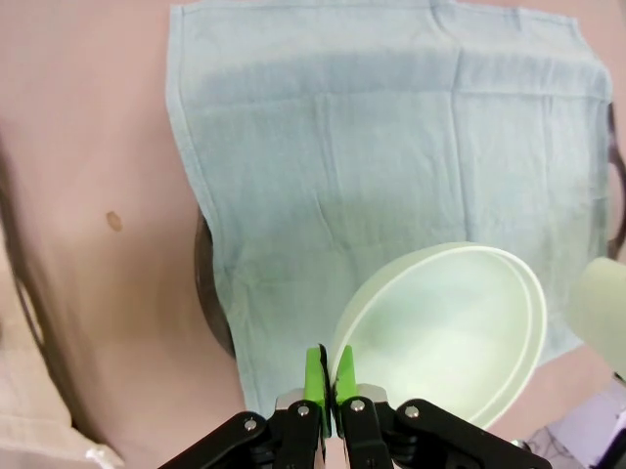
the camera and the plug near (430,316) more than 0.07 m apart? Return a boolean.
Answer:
no plug in this image
